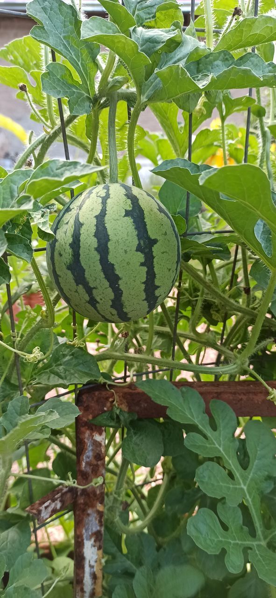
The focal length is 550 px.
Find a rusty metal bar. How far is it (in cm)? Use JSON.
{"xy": [52, 503], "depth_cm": 56.2}
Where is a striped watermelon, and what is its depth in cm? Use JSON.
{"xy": [113, 253], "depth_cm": 44.7}
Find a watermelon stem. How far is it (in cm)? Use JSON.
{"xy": [169, 363], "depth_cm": 59.4}
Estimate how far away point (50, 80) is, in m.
0.456
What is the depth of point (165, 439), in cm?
60.5
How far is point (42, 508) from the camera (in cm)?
54.7
